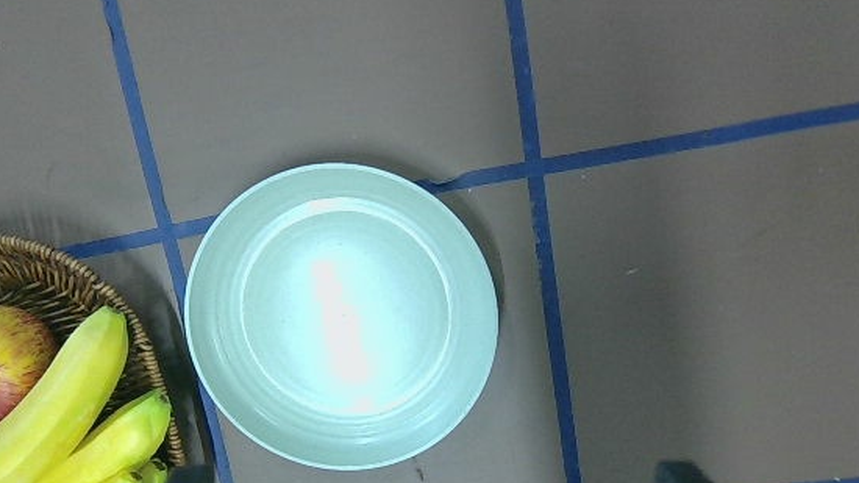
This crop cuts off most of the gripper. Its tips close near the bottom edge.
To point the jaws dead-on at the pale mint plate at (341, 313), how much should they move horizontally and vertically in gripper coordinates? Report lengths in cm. To line the gripper up with the pale mint plate at (341, 313) in its own frame, it should move 4.3 cm left and 3.5 cm down.
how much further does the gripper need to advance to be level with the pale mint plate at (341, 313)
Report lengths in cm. The pale mint plate at (341, 313) is 30.9 cm ahead.
